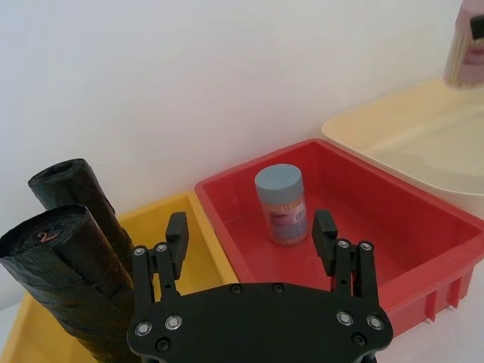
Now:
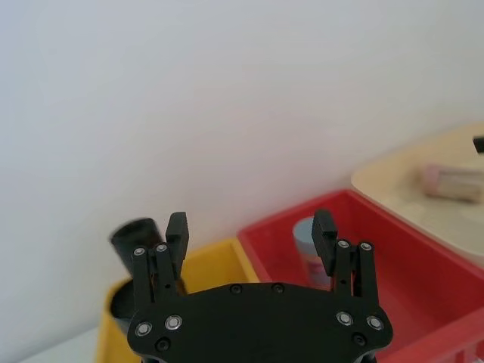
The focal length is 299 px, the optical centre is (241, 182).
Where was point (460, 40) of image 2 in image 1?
out of view
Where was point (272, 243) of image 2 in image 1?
[233, 196]
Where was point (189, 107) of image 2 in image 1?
[131, 29]
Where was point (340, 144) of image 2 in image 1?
[310, 90]
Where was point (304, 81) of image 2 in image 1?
[269, 10]
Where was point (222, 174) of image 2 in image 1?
[175, 116]
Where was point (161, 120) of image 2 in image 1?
[96, 44]
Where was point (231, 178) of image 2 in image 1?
[186, 122]
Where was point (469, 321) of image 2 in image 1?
[444, 260]
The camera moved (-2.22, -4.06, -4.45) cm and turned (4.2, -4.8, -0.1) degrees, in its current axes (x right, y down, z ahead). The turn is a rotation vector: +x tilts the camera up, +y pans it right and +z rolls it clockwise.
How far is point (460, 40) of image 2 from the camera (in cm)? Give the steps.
Same point in image 1: out of view, so can't triangulate
Estimated depth ~ 47.7 cm
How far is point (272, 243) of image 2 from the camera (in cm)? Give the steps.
Same point in image 1: (233, 196)
Lens distortion: small
Corrected for the turn = (233, 196) rotated by (-4.2, 4.8, 0.1) degrees = (258, 218)
Disparity in y = 218 - 243 = -25 px
Pixels from centre = 218 - 182 = 36 px
Depth = (focal length * move down - pixels from centre * move ahead) / disparity = (299 * (-4.06) - 36 * (-4.45)) / (-25) = (-1213.94 - (-160.2)) / (-25) = -1053.74 / (-25) = 42.1 cm
